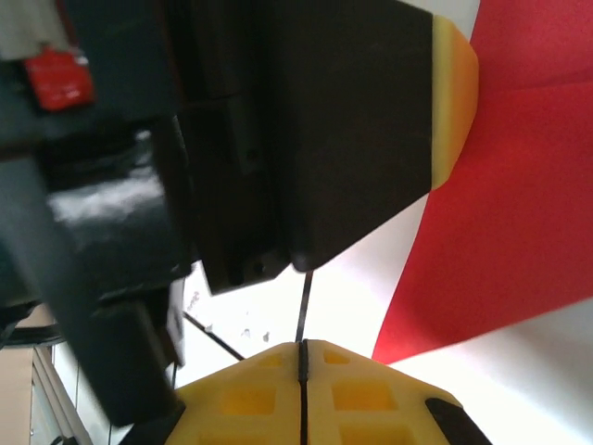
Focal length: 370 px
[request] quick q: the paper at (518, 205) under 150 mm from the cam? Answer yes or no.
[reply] Yes
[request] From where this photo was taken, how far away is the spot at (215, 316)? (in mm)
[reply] Approximately 202 mm
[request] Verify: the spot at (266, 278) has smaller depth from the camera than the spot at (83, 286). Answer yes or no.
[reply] No
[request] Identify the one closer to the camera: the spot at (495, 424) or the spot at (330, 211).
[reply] The spot at (330, 211)
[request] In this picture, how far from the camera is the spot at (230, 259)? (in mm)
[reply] Approximately 80 mm
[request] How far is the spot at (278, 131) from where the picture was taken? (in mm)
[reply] Approximately 70 mm
